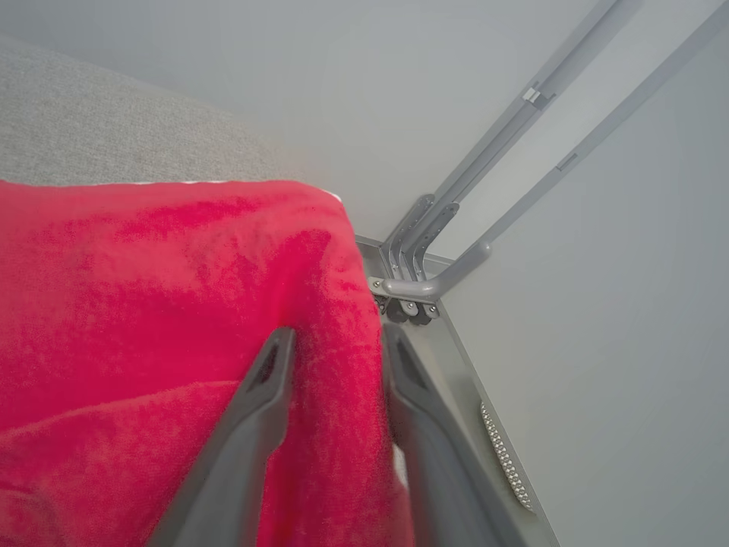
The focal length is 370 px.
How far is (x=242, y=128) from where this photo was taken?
0.34 m

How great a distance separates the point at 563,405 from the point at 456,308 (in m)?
0.28

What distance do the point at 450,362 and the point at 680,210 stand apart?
0.43 metres

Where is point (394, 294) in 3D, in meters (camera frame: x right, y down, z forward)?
(0.060, 0.044, 0.790)

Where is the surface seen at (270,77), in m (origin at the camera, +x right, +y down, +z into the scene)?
(-0.141, -0.291, 0.569)

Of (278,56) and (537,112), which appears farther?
(537,112)

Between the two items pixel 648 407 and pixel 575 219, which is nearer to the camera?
pixel 648 407

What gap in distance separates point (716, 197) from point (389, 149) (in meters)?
0.46

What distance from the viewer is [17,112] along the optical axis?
20.1cm

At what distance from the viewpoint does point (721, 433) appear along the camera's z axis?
1.409 feet

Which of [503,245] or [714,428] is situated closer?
[714,428]

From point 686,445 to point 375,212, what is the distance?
0.61 m

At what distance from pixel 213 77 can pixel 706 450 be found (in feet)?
2.59

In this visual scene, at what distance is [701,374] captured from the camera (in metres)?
0.46

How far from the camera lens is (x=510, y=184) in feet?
2.46

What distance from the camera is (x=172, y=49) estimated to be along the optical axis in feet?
1.66

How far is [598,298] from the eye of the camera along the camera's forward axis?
0.57 meters

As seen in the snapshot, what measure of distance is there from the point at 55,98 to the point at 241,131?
14.2 centimetres

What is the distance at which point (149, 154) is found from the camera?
0.24m

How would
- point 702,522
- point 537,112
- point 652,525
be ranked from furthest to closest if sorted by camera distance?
point 537,112 → point 652,525 → point 702,522

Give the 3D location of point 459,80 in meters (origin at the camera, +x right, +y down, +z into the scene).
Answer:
(0.150, -0.308, 0.643)

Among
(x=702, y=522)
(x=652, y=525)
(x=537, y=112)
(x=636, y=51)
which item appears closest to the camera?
(x=702, y=522)

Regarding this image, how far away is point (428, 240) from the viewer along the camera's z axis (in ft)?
2.89
